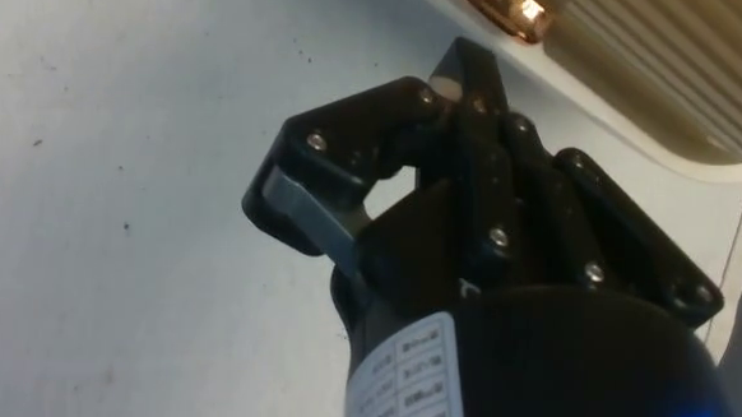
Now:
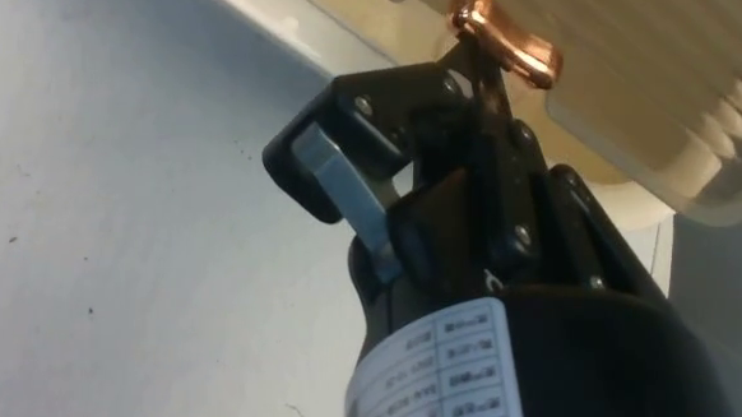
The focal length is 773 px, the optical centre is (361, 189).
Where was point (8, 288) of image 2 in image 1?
[32, 198]
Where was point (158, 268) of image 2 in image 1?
[202, 183]
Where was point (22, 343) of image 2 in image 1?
[48, 260]
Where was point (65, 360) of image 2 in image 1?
[96, 280]
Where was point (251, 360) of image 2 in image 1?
[301, 288]
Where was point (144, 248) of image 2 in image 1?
[187, 159]
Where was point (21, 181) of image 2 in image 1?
[46, 75]
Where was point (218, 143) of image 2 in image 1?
[276, 41]
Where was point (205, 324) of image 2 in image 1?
[252, 247]
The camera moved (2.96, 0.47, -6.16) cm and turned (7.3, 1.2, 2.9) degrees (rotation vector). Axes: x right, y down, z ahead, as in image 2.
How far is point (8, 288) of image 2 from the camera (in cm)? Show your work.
In image 1: (32, 198)
Lens distortion: small
Without the rotation = (32, 198) rotated by (-7.3, -1.2, -2.9) degrees = (12, 315)
Shift in y = 315 − 288 = 27 px
Pixels from centre = 315 − 189 = 126 px
Depth = (focal length × move down − pixels from centre × move ahead) / shift = (773 × 0.47 − 126 × (-6.16)) / 27 = (363.31 − (-776.16)) / 27 = 1139.47 / 27 = 42.2 cm
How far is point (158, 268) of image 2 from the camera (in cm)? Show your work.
In image 1: (202, 183)
Lens distortion: small
Without the rotation = (202, 183) rotated by (-7.3, -1.2, -2.9) degrees = (186, 291)
Shift in x = 186 − 158 = 28 px
Pixels from centre = 186 − 361 = -175 px
Depth = (focal length × move right − pixels from centre × move ahead) / shift = (773 × 2.96 − (-175) × (-6.16)) / 28 = (2288.08 − 1078) / 28 = 1210.08 / 28 = 43.2 cm
